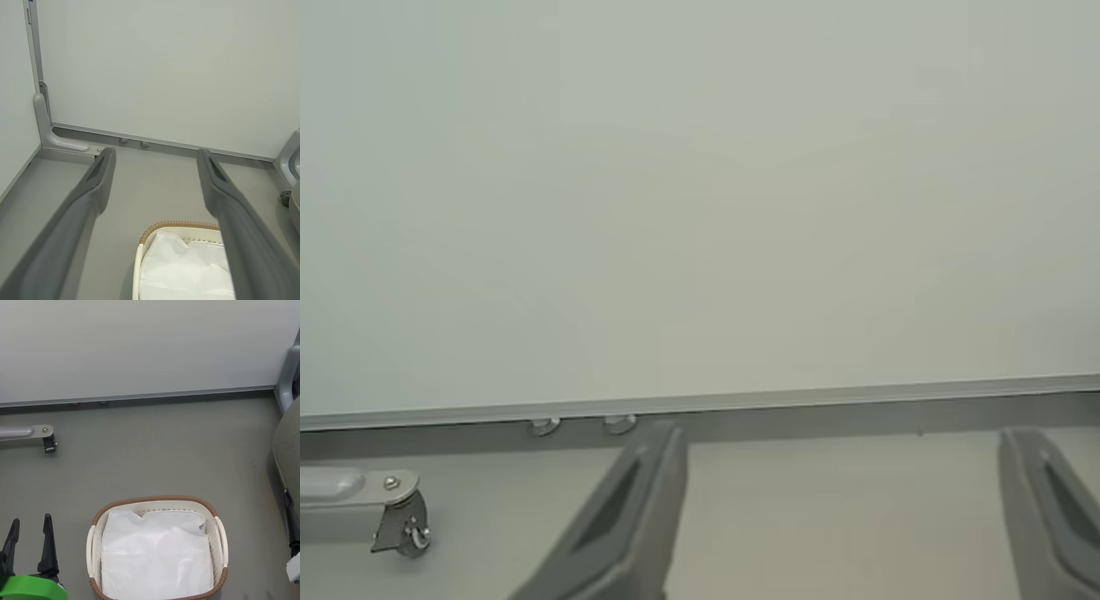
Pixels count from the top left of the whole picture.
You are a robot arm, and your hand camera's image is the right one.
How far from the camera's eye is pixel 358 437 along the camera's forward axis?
3.525ft

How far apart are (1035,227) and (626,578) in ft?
2.318

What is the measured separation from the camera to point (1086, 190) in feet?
2.248

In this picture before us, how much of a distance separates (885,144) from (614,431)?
0.489 meters

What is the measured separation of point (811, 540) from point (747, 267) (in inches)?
11.02

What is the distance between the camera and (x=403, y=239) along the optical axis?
864 mm

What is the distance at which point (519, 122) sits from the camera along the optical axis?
77.8cm

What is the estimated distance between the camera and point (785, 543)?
0.765 meters

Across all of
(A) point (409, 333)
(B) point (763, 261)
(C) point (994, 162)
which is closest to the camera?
(C) point (994, 162)

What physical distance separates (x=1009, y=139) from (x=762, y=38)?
0.742ft

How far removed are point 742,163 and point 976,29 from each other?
8.90 inches

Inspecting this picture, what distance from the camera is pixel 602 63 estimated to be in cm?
73.5

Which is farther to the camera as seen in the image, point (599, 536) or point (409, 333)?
point (409, 333)

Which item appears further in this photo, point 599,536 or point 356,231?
point 356,231

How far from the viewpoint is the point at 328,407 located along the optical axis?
1004 millimetres

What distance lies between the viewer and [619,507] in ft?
0.319

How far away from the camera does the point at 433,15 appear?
75.0 centimetres

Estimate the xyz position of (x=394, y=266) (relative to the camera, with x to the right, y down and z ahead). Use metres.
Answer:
(-0.311, -0.032, 0.882)

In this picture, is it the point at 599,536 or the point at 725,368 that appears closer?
the point at 599,536

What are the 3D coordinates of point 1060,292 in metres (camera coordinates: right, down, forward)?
(0.346, -0.012, 0.730)

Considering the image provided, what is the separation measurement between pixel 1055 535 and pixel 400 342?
924mm

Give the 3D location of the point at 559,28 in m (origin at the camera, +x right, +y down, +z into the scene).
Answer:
(-0.113, -0.224, 0.730)

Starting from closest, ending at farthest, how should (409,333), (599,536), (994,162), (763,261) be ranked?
(599,536), (994,162), (763,261), (409,333)
